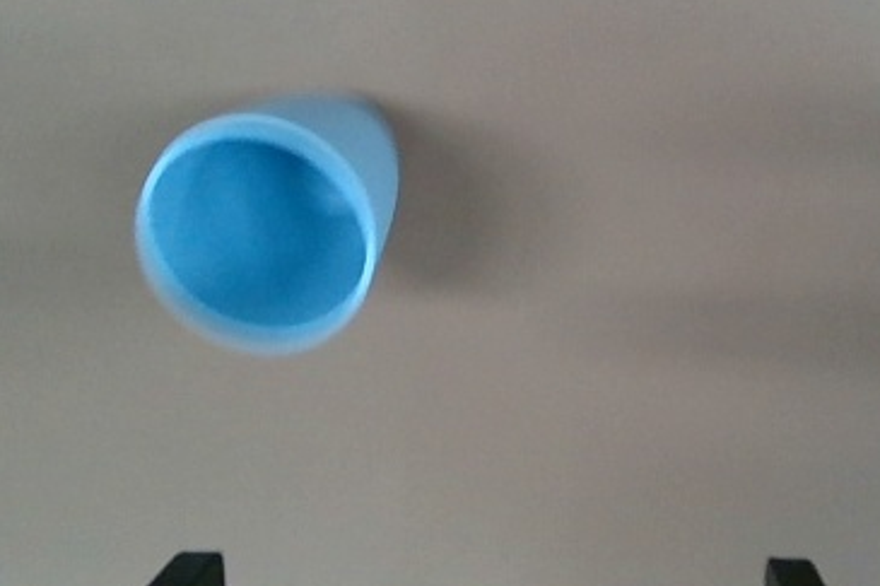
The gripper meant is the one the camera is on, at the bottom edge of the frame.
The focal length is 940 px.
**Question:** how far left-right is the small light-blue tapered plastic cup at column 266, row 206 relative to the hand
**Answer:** left by 11.2 centimeters

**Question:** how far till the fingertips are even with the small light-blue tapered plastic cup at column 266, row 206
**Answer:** 23.5 centimeters

